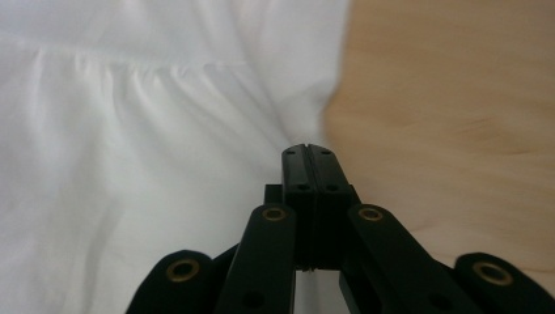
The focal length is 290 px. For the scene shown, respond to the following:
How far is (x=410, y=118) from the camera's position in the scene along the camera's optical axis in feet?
0.541

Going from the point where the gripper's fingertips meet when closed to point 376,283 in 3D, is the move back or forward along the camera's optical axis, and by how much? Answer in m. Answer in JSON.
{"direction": "back", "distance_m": 0.056}

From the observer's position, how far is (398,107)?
6.65 inches

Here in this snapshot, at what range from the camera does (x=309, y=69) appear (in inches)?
7.23

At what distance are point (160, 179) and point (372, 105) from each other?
131 millimetres

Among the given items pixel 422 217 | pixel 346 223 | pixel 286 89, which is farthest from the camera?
pixel 286 89

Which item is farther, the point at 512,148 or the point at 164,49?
the point at 164,49

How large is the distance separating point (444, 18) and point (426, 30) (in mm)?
19

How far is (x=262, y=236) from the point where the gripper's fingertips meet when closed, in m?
0.050

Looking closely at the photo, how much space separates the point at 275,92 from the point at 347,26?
0.076m

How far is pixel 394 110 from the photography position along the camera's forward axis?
16.8 centimetres

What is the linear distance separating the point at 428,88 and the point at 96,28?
0.801 feet

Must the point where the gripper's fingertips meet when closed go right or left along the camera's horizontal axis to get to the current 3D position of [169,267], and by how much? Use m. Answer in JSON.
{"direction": "left", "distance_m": 0.031}

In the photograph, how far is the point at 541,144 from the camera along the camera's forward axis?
153 millimetres

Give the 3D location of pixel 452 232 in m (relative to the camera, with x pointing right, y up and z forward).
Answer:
(0.085, -0.037, 0.136)

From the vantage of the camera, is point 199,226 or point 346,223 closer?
point 346,223

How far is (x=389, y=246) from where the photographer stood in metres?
0.061

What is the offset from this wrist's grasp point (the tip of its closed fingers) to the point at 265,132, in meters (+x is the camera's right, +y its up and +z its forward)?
(-0.016, 0.021, 0.056)

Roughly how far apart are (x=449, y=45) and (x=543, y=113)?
0.222ft

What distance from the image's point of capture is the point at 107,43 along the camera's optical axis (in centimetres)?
21.0

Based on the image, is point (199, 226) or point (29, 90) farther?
point (29, 90)

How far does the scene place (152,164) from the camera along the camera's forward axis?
16.4 centimetres

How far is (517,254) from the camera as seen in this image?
0.427 feet

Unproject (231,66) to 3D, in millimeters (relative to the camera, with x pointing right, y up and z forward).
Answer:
(-31, 62, 193)

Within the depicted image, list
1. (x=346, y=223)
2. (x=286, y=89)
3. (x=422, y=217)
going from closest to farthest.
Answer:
1. (x=346, y=223)
2. (x=422, y=217)
3. (x=286, y=89)

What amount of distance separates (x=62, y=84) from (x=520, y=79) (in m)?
0.299

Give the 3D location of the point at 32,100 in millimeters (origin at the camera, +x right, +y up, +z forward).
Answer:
(-167, 39, 192)
